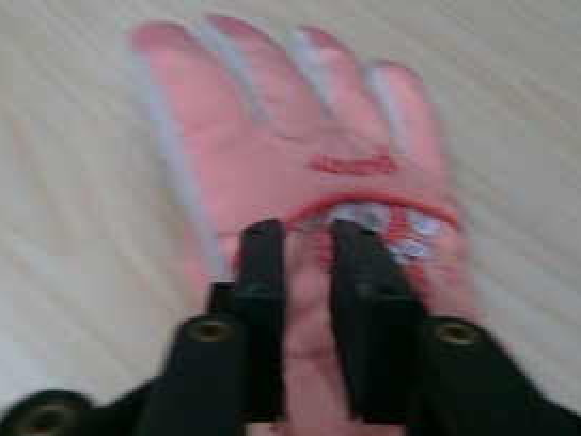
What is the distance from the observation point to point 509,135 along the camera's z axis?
20.6 centimetres

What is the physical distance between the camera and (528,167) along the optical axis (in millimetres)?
201

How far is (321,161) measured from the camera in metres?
0.132

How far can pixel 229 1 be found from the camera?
8.68 inches

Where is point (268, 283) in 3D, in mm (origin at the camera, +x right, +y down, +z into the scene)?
(-4, 11, 79)

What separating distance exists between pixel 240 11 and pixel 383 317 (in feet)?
0.614

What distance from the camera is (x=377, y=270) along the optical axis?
0.084m

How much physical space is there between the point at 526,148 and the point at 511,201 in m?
0.027

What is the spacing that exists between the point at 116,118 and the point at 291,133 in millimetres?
96

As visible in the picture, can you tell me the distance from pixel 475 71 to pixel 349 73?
0.074 meters

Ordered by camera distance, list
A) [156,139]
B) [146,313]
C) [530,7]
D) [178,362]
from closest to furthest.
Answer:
[178,362]
[146,313]
[156,139]
[530,7]

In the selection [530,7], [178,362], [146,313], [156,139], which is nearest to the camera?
[178,362]

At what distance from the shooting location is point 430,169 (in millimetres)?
170

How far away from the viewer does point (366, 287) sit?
0.256ft

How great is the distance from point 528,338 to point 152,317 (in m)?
0.139

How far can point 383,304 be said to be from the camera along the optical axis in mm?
74

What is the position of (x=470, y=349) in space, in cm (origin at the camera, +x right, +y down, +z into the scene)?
(2.6, 1.9, 6.8)

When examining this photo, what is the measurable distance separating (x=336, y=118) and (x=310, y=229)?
58 millimetres

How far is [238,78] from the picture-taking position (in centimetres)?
15.8

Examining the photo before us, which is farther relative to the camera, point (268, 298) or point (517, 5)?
point (517, 5)

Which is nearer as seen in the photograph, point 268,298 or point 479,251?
point 268,298

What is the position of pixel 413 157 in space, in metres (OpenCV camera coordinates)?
(0.044, -0.022, 0.171)

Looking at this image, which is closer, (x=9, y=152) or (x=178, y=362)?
(x=178, y=362)
